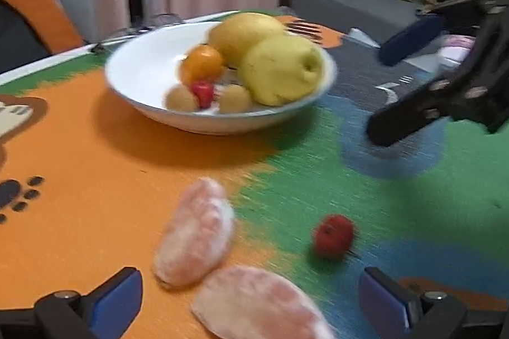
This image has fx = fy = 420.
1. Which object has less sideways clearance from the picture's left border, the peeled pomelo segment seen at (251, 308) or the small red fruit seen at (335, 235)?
The peeled pomelo segment
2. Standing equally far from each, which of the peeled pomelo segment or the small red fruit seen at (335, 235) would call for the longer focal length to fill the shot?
The small red fruit
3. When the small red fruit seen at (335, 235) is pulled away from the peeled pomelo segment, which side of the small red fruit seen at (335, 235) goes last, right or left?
Left
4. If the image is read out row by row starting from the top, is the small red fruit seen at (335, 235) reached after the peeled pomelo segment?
No
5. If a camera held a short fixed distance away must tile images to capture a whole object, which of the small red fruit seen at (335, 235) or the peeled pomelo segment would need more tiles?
The peeled pomelo segment
